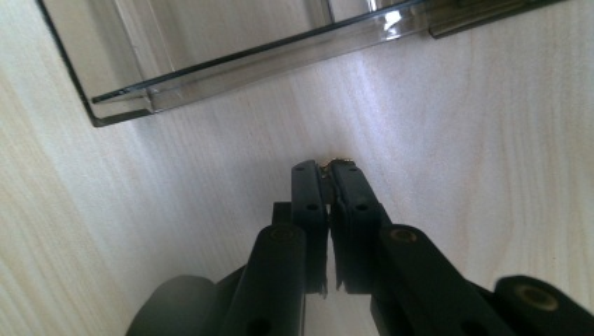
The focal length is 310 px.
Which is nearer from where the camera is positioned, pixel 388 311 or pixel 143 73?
pixel 388 311

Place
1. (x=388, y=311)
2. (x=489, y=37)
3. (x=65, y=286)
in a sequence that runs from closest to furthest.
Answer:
(x=388, y=311) → (x=489, y=37) → (x=65, y=286)

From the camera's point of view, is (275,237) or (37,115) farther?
(37,115)

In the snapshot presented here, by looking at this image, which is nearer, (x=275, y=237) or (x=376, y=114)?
(x=275, y=237)

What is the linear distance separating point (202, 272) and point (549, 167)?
0.450ft

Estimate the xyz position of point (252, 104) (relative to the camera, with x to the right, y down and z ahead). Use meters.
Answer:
(-0.015, -0.022, 0.104)

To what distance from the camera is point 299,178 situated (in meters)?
0.09

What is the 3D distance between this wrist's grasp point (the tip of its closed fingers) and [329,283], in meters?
0.04

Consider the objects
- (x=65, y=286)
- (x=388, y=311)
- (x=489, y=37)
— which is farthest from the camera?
(x=65, y=286)

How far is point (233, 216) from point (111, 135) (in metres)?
0.05

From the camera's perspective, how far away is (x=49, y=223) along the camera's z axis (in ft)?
0.39

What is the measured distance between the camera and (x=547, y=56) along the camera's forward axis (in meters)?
0.10

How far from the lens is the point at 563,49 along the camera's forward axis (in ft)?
0.32

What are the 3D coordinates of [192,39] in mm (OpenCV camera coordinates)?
(-34, -42, 98)

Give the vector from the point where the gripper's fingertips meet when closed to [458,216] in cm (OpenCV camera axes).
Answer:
(5.3, 1.2, 0.3)

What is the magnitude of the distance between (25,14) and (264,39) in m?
0.08

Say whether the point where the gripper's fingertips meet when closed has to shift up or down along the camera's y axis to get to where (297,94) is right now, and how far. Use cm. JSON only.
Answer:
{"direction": "up", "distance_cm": 3.1}

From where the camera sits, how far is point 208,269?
123mm

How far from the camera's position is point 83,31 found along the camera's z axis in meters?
0.10

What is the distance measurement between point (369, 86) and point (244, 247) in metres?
0.08

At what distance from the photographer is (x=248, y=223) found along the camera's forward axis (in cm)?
11.7

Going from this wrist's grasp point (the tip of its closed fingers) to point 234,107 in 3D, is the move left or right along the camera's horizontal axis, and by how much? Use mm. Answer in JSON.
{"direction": "left", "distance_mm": 30}

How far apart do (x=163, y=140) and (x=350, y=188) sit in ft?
0.23

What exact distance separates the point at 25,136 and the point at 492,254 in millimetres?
181

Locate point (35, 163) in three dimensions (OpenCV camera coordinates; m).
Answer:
(-0.096, -0.002, 0.112)

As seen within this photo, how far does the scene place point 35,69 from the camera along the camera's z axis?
102mm

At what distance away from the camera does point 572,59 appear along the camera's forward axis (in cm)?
9.8
